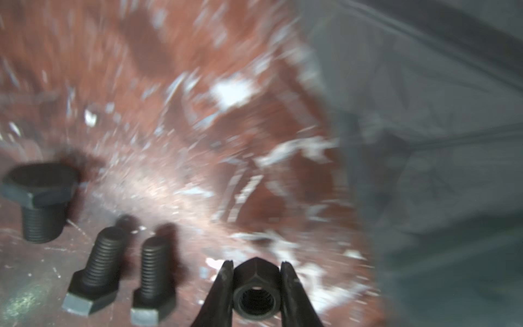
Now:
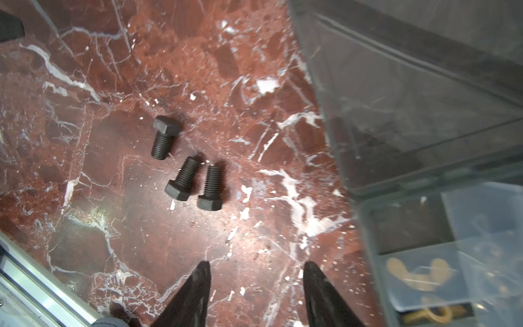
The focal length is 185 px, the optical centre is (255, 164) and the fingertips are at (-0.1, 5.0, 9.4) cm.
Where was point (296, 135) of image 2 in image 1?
[291, 176]
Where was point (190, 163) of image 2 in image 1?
[105, 247]
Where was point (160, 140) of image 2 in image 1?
[30, 217]
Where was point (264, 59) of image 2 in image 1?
[222, 41]
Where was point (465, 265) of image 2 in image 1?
out of view
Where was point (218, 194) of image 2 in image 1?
[167, 285]
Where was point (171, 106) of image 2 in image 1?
[49, 136]
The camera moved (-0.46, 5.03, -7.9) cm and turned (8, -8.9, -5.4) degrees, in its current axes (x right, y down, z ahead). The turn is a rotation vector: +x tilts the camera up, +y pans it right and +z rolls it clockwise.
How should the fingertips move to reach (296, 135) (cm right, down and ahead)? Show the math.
In image 1: (291, 176)
Lens distortion: small
Without the rotation = (291, 176) rotated by (-8, 8.9, 5.4) degrees = (320, 208)
Shift in y = 208 − 135 = 73 px
Pixels from centre = 208 − 164 = 44 px
Depth = (focal length × move down − pixels from centre × move ahead) ÷ shift = (185 × 5.03 − 44 × (-7.9)) ÷ 73 = (930.55 − (-347.6)) ÷ 73 = 1278.15 ÷ 73 = 17.5 cm
Right of the camera = (x − centre x) × depth ÷ focal length = (296 − 255) × 17.5 ÷ 185 = 3.9 cm
Down from the camera = (y − centre y) × depth ÷ focal length = (135 − 164) × 17.5 ÷ 185 = -2.7 cm
From the fingertips = (right, down, depth) − fingertips = (3.9, -2.7, 17.5) − (-0.1, 5.0, 9.4) = (4.0, -7.7, 8.1) cm
Would closing now pinch that exact spot? no
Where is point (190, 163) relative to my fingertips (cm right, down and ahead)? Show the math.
In image 1: (105, 247)
Lens distortion: small
Without the rotation = (105, 247) rotated by (-8, 8.9, 5.4) degrees = (132, 256)
Shift in y = 256 − 163 = 93 px
Pixels from centre = 256 − 164 = 92 px
Depth = (focal length × move down − pixels from centre × move ahead) ÷ shift = (185 × 5.03 − 92 × (-7.9)) ÷ 93 = (930.55 − (-726.8)) ÷ 93 = 1657.35 ÷ 93 = 17.8 cm
Right of the camera = (x − centre x) × depth ÷ focal length = (190 − 255) × 17.8 ÷ 185 = -6.3 cm
Down from the camera = (y − centre y) × depth ÷ focal length = (163 − 164) × 17.8 ÷ 185 = -0.1 cm
From the fingertips = (right, down, depth) − fingertips = (-6.3, -0.1, 17.8) − (-0.1, 5.0, 9.4) = (-6.2, -5.1, 8.4) cm
Would closing now pinch that exact spot? no
